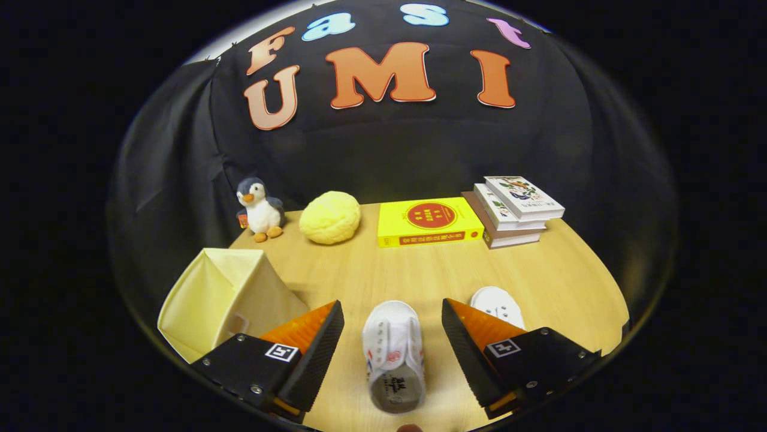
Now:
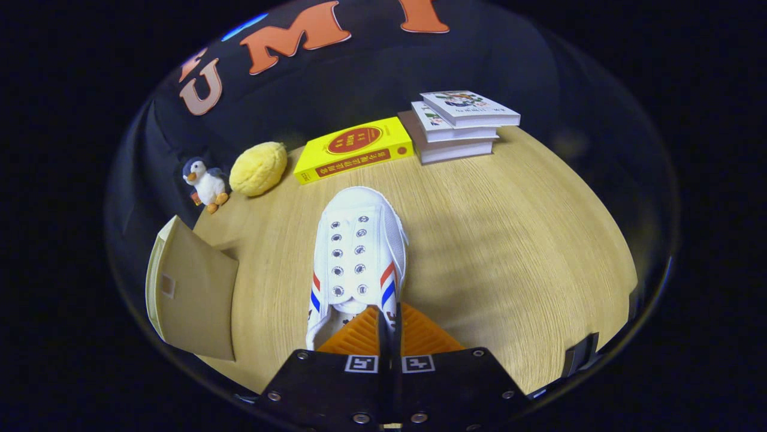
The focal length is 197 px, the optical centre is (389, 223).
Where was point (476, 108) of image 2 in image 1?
[534, 202]
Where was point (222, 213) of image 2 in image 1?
[277, 249]
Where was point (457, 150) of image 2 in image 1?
[516, 238]
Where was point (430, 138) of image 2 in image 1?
[499, 227]
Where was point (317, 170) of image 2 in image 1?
[400, 239]
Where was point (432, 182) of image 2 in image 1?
[498, 265]
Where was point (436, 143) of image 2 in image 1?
[503, 232]
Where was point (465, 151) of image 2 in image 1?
[521, 239]
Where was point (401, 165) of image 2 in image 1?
[473, 247]
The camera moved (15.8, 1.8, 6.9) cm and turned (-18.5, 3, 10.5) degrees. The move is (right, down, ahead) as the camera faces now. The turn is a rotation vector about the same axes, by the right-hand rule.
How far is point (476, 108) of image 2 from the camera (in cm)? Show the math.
Same point in image 1: (534, 202)
Lens distortion: too large to triangulate
Depth ≈ 33.0 cm
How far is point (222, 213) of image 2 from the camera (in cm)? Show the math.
Same point in image 1: (277, 249)
Lens distortion: too large to triangulate
Depth ≈ 46.1 cm
